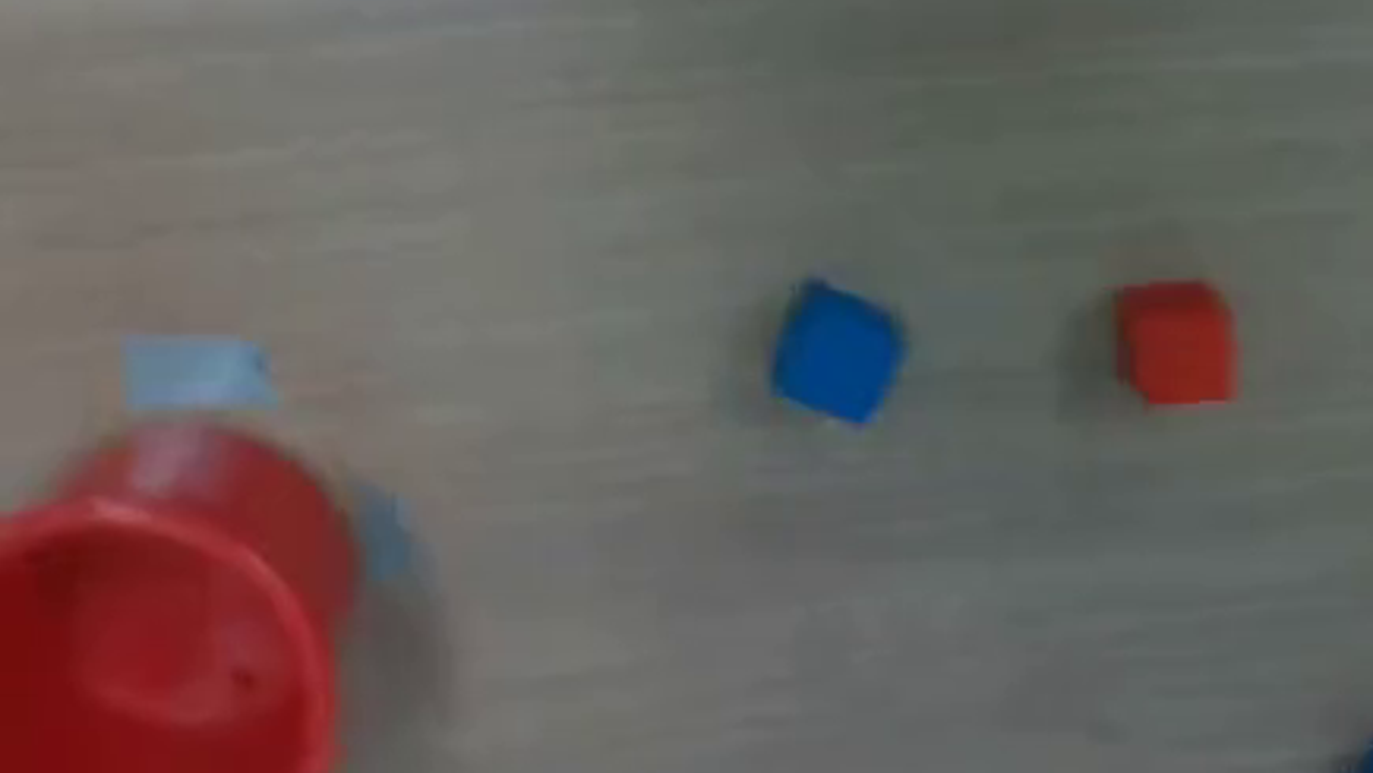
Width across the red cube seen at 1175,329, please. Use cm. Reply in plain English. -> The true width of the red cube seen at 1175,329 is 2.8cm.
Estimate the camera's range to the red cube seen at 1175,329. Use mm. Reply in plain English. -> Looking through the camera, the red cube seen at 1175,329 is about 494mm away.
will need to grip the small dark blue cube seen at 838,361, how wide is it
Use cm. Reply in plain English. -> A grasp on the small dark blue cube seen at 838,361 requires a jaw opening of about 3.0cm.
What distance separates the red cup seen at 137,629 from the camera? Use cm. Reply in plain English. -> The z-distance from the camera to the red cup seen at 137,629 is 49.7cm.
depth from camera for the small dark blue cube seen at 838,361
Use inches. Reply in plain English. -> The small dark blue cube seen at 838,361 appears at a camera distance of 19.0in.
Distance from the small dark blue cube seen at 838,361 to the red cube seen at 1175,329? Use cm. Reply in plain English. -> The distance separating the red cube seen at 1175,329 and the small dark blue cube seen at 838,361 is roughly 8.7cm.
